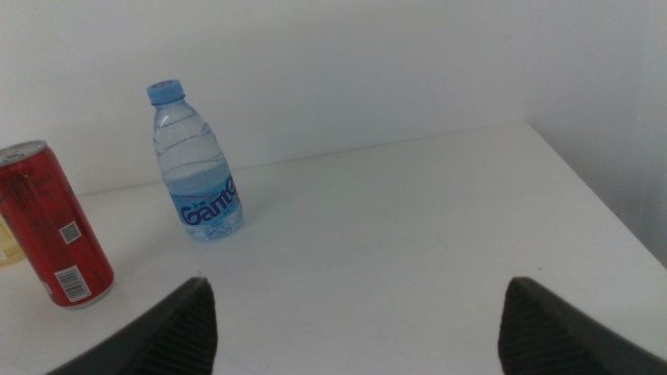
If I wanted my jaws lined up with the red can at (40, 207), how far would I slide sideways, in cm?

Left: 25.3 centimetres.

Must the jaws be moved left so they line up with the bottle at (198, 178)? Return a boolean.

True

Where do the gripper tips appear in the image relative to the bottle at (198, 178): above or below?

Below.

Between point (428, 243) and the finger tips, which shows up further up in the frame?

Point (428, 243).

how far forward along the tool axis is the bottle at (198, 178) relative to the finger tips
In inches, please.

13.5 inches.

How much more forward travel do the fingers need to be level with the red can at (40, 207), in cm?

26.5 centimetres.

